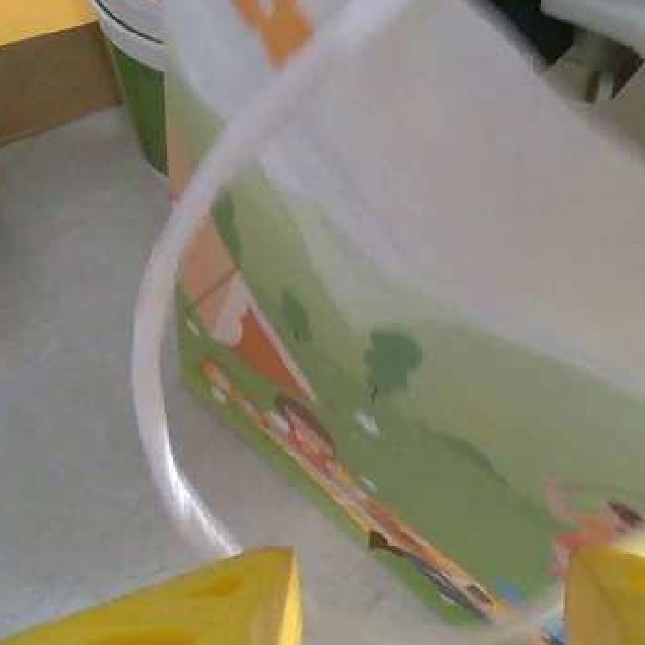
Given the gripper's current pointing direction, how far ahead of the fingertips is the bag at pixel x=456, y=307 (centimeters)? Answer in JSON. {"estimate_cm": 6.1}
